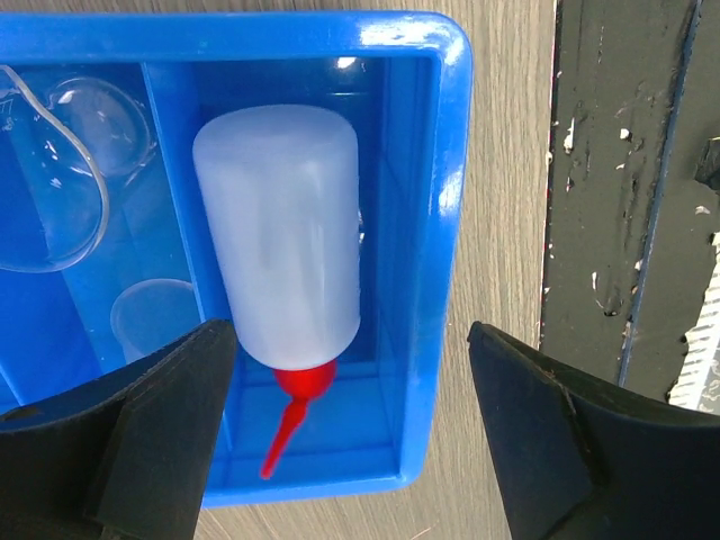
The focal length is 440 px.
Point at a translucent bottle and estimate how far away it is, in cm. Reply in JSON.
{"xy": [276, 165], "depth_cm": 13.6}
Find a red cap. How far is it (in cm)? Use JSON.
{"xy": [306, 385], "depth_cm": 20.2}
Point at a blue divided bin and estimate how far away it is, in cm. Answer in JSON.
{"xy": [413, 117], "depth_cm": 14.0}
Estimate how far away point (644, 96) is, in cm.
21.1
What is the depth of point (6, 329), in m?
0.18
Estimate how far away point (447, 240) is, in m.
0.14
